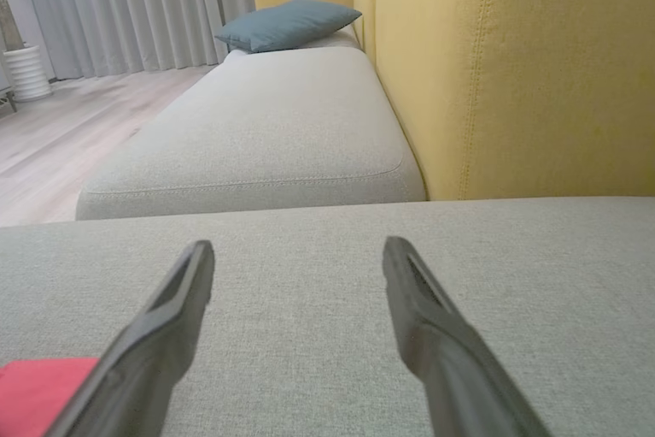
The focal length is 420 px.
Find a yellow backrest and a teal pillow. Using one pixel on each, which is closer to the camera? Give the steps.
Yellow backrest: at (555, 16), depth ≈ 43.1 cm
Teal pillow: at (278, 27), depth ≈ 160.0 cm
Compare the depths: 43.1 < 160.0
Answer: yellow backrest
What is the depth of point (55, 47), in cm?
373.4
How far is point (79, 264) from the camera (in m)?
0.394
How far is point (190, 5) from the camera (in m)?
3.488
